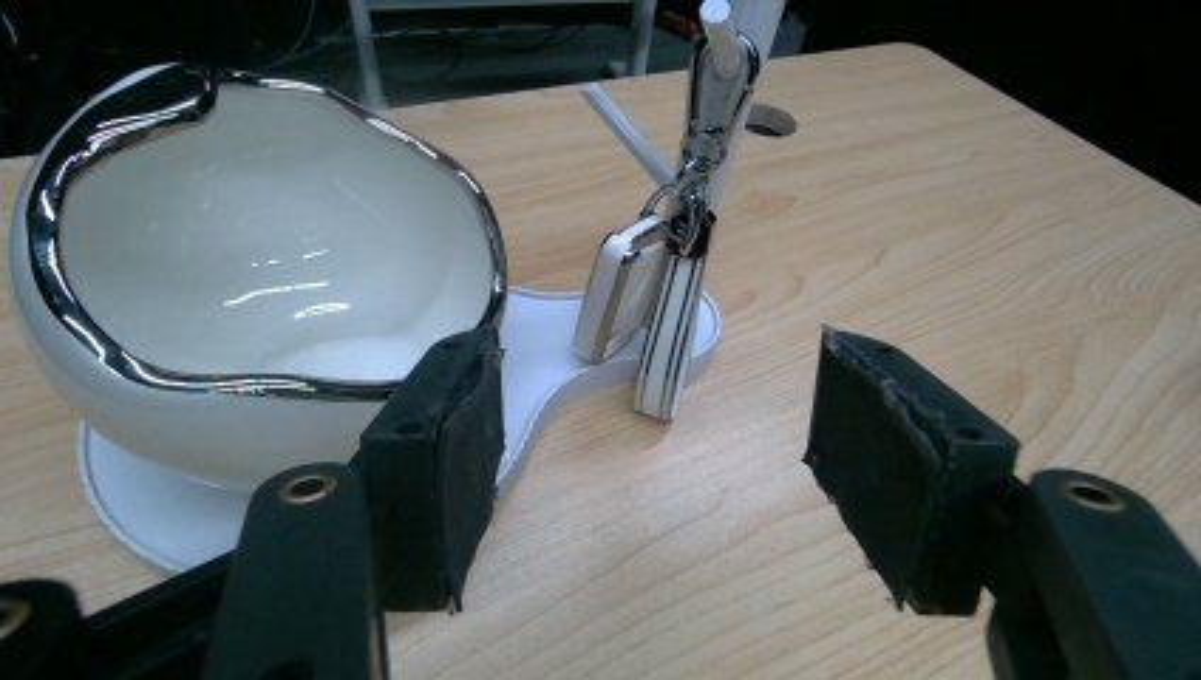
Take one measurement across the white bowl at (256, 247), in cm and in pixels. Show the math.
True size ≈ 12.9 cm
Edges: (77, 406), (392, 126)
Size in the image = √((392 − 77)² + (406 − 126)²) = 421 px
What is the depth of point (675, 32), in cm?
215.6
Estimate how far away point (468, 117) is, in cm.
40.8
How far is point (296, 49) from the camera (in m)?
1.644
